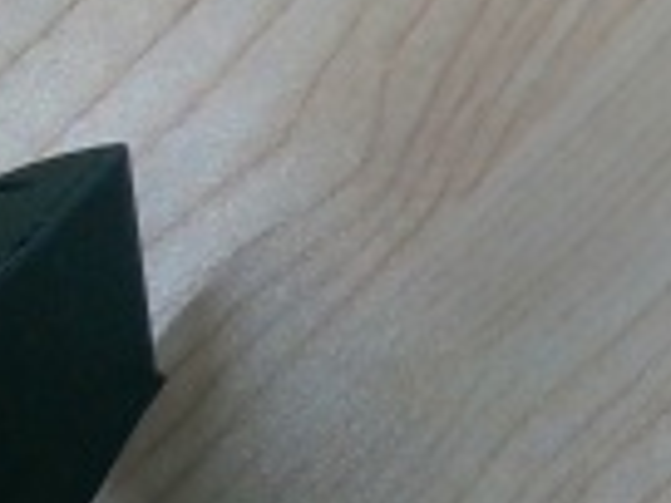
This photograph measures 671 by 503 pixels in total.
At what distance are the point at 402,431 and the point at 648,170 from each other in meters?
0.036

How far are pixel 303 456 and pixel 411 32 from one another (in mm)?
47

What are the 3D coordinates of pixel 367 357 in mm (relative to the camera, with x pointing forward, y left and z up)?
(102, -3, -10)

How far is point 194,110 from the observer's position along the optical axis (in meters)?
0.115

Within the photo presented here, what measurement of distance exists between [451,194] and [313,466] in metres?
0.030

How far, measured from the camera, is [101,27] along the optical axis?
4.77 inches

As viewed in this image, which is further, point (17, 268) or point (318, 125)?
point (318, 125)

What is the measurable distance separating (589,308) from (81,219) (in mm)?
47

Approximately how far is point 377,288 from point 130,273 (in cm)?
2.5

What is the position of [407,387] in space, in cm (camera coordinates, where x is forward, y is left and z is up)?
(10.0, -0.7, -1.3)

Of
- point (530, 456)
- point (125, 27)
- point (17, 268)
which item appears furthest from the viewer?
point (125, 27)

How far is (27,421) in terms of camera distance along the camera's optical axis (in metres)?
0.076

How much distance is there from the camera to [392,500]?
0.317ft

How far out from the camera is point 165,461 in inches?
3.99

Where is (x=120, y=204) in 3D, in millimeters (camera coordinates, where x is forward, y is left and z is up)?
(89, 17, 4)

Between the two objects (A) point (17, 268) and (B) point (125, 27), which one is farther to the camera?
(B) point (125, 27)

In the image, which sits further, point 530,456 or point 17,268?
point 530,456

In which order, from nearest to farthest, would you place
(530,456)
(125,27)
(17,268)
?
(17,268) → (530,456) → (125,27)

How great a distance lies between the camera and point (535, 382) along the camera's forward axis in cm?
9.9

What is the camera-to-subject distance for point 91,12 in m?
0.122

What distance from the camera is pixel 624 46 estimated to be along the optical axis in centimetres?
11.1

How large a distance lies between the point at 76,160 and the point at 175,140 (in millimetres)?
25

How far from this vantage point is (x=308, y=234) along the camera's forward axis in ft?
0.354
